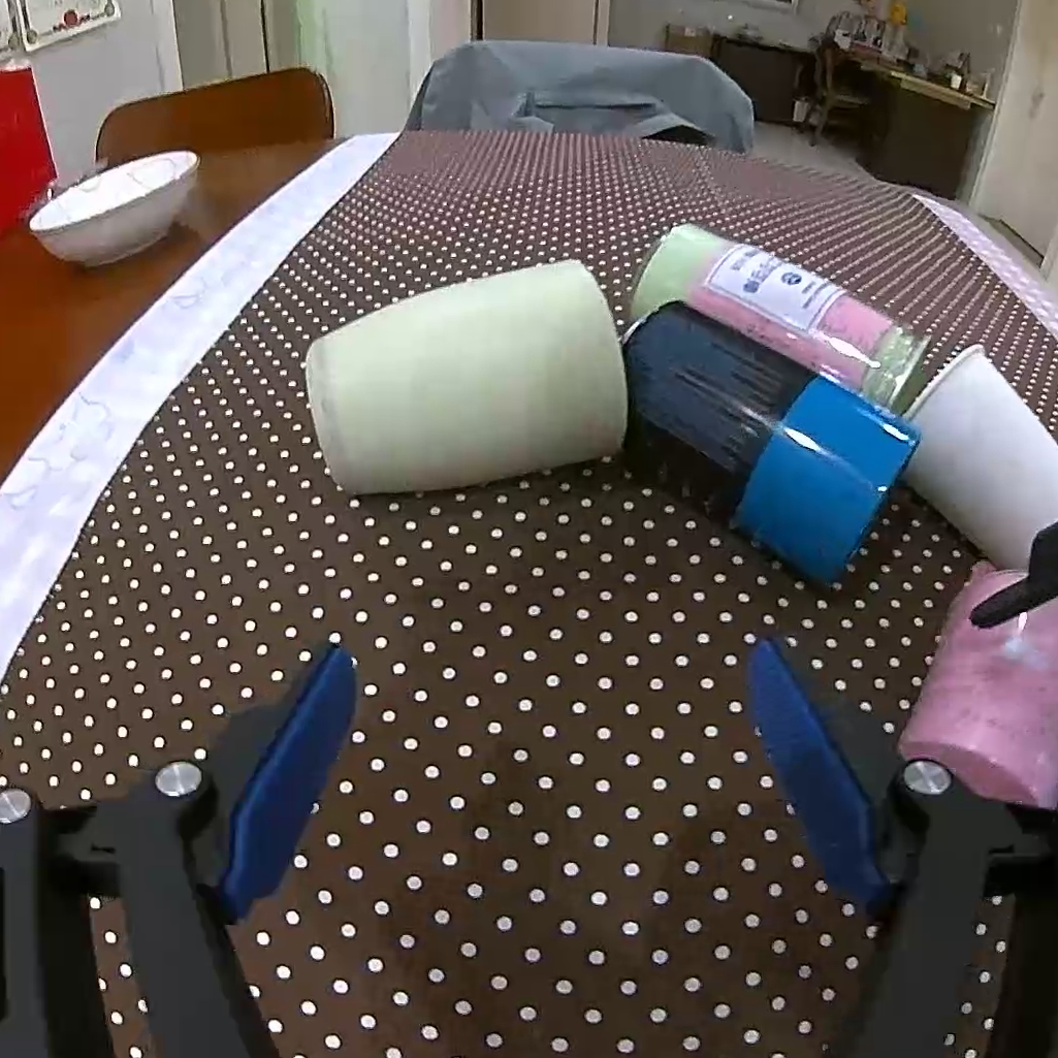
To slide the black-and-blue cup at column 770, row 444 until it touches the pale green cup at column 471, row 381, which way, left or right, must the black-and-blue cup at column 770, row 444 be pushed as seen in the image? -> Left
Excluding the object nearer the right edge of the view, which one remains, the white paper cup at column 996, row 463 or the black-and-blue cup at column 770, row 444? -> The black-and-blue cup
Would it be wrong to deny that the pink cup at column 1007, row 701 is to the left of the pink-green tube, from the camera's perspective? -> No
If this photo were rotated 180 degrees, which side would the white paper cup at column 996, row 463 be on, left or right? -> Left
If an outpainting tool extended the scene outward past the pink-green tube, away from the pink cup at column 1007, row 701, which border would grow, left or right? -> Left
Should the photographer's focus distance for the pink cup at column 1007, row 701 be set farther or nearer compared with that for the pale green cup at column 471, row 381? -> Nearer
